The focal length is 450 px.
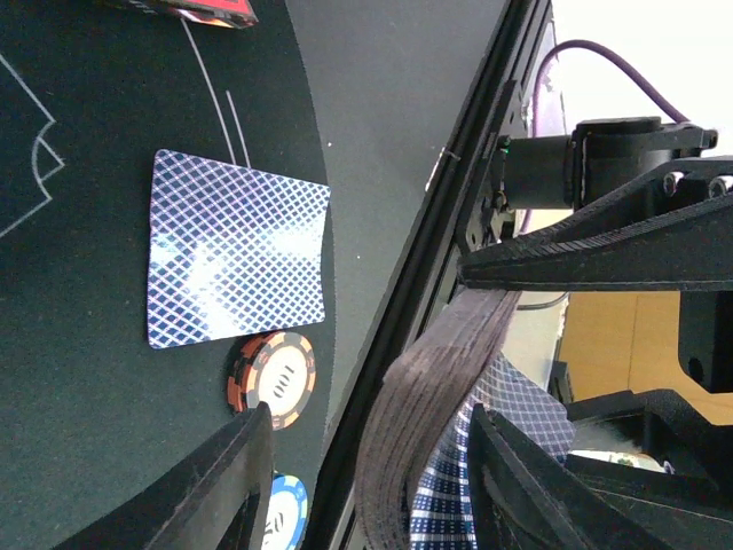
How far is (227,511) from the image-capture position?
0.251 feet

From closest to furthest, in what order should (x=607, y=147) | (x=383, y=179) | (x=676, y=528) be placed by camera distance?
(x=676, y=528) → (x=383, y=179) → (x=607, y=147)

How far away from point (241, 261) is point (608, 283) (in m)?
0.121

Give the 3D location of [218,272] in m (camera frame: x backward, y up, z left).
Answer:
(-0.158, 0.002, 0.053)

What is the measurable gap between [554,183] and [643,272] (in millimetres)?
293

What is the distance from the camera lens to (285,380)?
0.181 m

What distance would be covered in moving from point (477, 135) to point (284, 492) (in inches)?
11.88

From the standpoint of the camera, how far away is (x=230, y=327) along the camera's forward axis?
16.4 cm

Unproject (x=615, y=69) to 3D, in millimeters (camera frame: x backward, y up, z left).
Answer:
(-594, 279, -330)

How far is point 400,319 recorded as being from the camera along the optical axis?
11.77 inches

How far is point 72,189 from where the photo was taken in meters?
0.119

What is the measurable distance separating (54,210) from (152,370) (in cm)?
5.6

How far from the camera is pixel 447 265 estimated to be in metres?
0.338

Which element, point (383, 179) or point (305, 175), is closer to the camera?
point (305, 175)

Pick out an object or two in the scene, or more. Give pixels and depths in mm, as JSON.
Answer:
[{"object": "mat", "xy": [80, 378], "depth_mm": 124}]

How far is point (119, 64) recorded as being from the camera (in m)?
0.126

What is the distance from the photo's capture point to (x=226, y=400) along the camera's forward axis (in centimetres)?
16.9

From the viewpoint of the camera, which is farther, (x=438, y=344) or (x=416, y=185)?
(x=416, y=185)
